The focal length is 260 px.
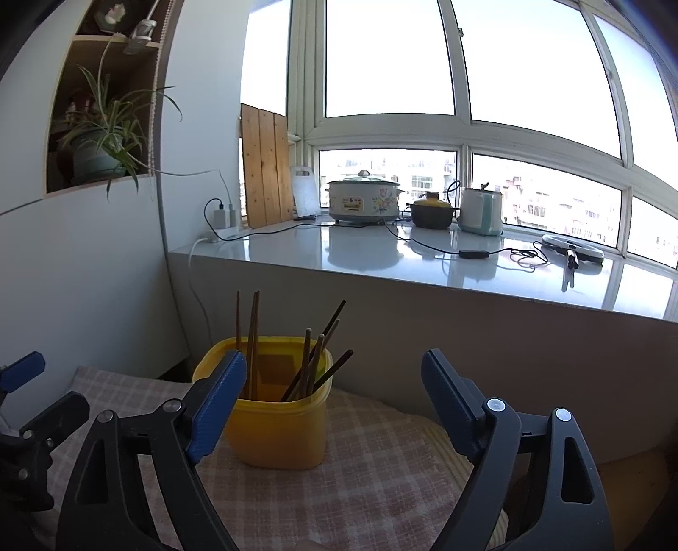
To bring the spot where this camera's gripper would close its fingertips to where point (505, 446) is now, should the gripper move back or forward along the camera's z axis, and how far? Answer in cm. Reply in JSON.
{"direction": "back", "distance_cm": 8.1}

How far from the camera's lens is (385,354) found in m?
0.397

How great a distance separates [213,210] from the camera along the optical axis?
2.197 ft

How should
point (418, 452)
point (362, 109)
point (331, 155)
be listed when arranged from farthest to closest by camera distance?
point (331, 155) → point (362, 109) → point (418, 452)

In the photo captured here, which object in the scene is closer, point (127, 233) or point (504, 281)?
point (504, 281)

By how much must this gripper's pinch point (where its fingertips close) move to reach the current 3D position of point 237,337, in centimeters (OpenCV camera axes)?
(-11.9, 3.2, 16.9)

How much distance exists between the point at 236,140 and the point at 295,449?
0.826 m

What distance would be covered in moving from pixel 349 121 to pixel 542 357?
1.092 metres

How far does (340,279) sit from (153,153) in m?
0.547

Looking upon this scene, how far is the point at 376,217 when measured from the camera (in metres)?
0.831

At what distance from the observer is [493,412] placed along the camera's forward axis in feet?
0.205

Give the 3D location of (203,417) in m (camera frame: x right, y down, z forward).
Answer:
(-0.041, 0.042, 0.066)

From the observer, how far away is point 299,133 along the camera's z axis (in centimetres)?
105.2

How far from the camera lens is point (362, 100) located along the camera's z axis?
37.08 inches

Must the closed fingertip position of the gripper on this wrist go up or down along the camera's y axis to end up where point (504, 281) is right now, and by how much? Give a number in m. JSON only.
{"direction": "up", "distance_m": 0.037}

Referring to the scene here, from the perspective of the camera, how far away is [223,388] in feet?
0.273

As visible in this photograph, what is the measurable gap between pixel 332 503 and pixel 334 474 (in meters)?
0.043

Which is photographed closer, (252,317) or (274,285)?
(252,317)

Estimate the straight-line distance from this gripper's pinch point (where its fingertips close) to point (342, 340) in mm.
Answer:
298

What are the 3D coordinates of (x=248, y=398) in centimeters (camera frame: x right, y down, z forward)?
(-10.9, 14.9, 29.6)

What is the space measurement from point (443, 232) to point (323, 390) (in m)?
0.703

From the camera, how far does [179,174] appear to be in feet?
1.791

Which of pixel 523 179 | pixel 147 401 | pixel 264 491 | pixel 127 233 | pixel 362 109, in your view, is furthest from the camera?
pixel 362 109

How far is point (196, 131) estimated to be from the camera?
0.556 meters

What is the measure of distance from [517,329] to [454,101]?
3.160 ft

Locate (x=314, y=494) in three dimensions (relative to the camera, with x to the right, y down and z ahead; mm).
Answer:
(-23, 243, 223)

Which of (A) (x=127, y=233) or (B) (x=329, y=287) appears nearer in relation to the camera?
(B) (x=329, y=287)
